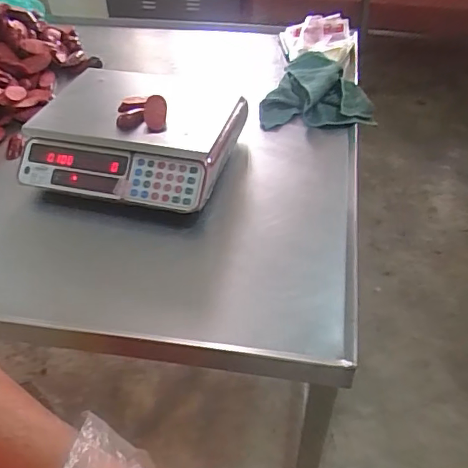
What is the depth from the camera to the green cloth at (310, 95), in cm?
111.8
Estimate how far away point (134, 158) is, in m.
0.909
